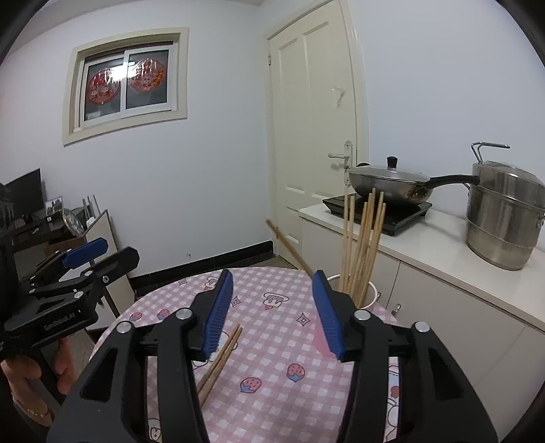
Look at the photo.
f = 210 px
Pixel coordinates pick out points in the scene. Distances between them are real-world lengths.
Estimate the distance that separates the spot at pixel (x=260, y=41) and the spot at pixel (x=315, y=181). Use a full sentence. A string stretched from the spot at pixel (x=260, y=41) to the spot at pixel (x=315, y=181) would measure 141 centimeters.
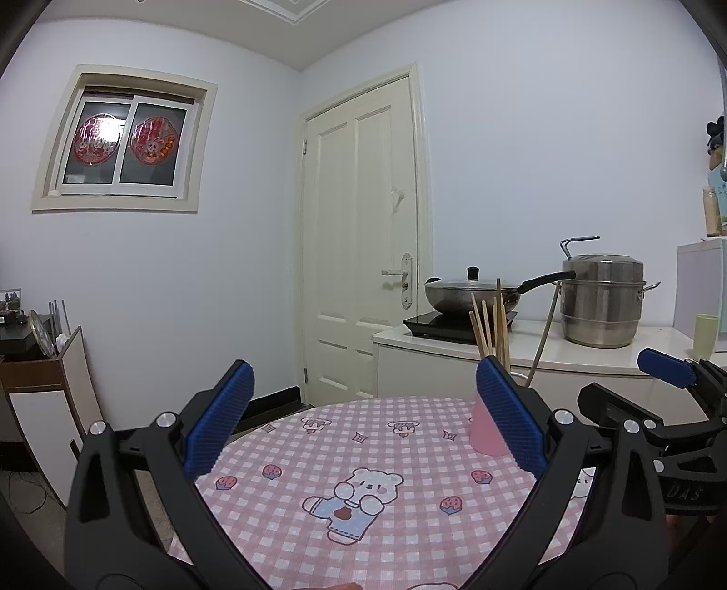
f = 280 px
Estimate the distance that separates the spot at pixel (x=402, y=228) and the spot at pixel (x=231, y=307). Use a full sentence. A string stretched from the spot at pixel (x=402, y=228) to the spot at pixel (x=231, y=307) would measure 105 centimeters.
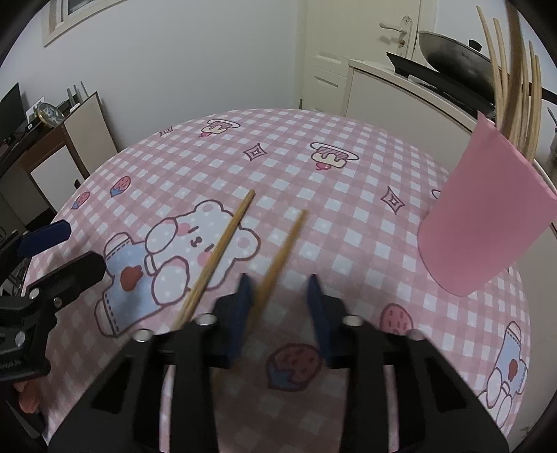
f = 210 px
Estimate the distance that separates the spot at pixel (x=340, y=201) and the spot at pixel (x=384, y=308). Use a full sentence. A string stretched from the spot at pixel (x=340, y=201) to the spot at pixel (x=384, y=308) would measure 9 centimeters.
